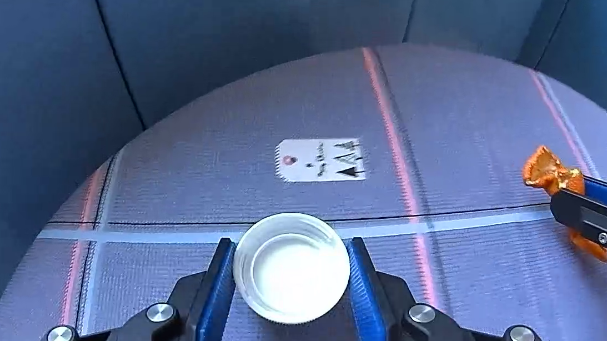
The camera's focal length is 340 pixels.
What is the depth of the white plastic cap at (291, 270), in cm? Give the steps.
Physical span ≈ 4.1 cm
Edge pixels: (291, 212), (291, 324)
Span in pixels = 324 - 212 = 112 px
Distance from the camera = focal length * physical span / span in pixels = 340 * 4.1 / 112 = 12.4 cm
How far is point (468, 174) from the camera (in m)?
0.172
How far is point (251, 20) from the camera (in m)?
0.261
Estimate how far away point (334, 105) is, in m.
0.199
